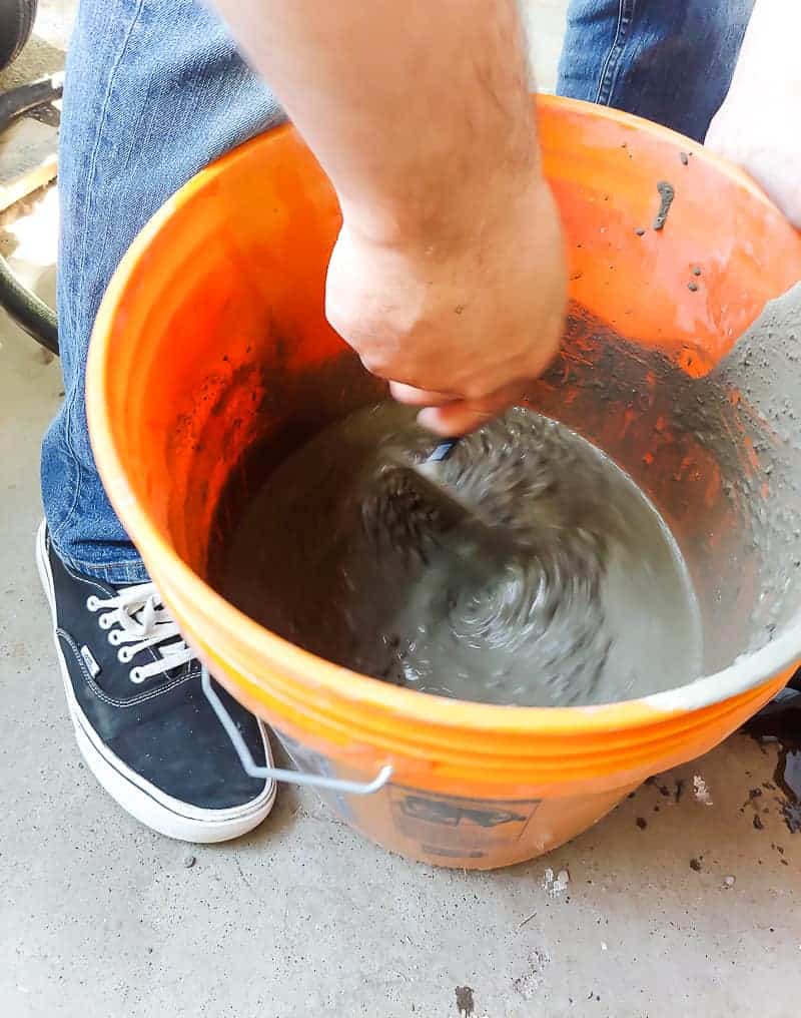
Prompt: Which is farther away in this picture, pixel (776,75) or pixel (68,512)? Tell me briefly.
Response: Pixel (68,512), by depth.

Prompt: dist pixel (760,311) to the white rubber sole at (130,781)? Report lengths in meters. Tell me briefly.
Response: They're about 0.529 meters apart.

Prompt: How far away from the viewer does the black sneaker at (149,709) sit? Report lengths in meters. Tell me briefly.
Response: 0.855 meters or so.

Prompt: How far off is the white rubber sole at (130,781) from whoever took this picture? Report lengths in meters. Tell me briefly.
Response: Estimated at 0.826 meters.

Prompt: Find the distance between pixel (606,765) and the camera. Report lengths in meters. Tell me briefly.
Response: Around 0.551 meters.

Prompt: For this image, determine the depth of pixel (760,311). Report lengths in meters. Tell me briefly.
Response: 0.752 meters from the camera.

Prompt: how far pixel (776,75) from the black sneaker at (149,709)
Report lengths in meters. Tell me briefly.
Response: About 0.595 meters.

